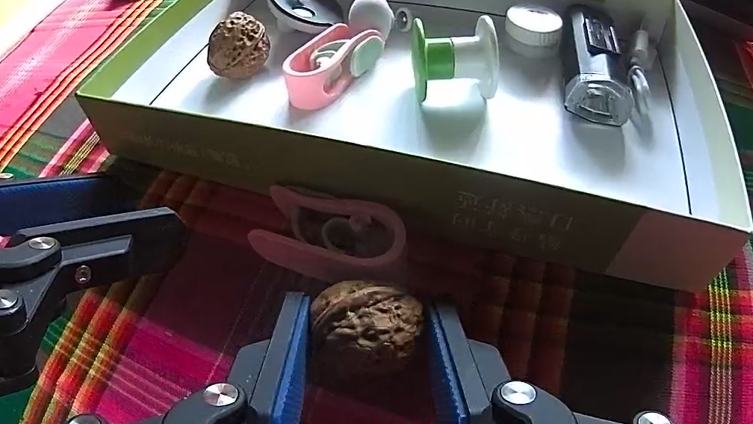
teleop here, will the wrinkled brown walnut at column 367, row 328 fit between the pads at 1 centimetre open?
No.
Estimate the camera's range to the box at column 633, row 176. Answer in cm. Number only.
15.0
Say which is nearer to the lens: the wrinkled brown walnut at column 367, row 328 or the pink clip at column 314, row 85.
wrinkled brown walnut
